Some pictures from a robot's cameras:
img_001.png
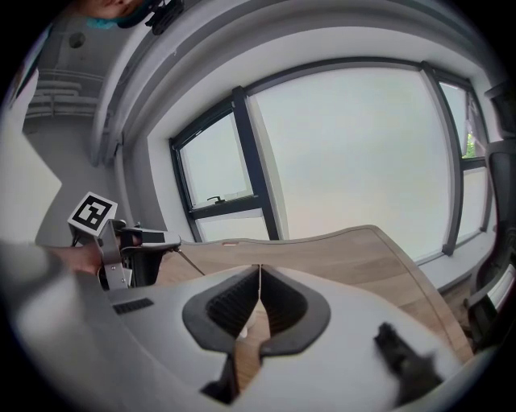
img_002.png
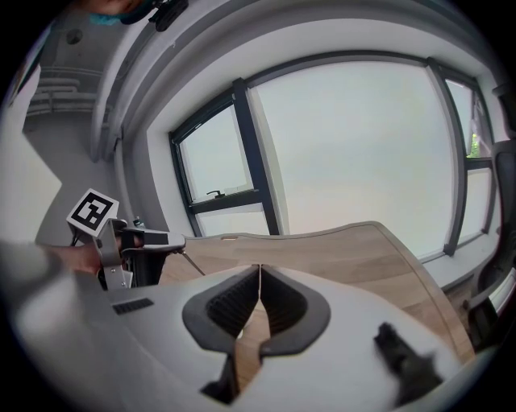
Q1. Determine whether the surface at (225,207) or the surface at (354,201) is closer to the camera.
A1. The surface at (354,201)

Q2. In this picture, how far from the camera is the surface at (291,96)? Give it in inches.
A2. 25.7 inches

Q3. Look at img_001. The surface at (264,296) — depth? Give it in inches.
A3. 3.8 inches

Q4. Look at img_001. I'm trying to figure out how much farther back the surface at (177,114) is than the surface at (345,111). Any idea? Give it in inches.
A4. 7.5 inches

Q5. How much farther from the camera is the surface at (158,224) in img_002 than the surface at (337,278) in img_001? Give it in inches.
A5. 32.5 inches

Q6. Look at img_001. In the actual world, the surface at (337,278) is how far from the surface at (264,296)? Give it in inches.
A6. 10.0 inches

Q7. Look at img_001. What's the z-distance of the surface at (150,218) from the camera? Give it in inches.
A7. 42.9 inches

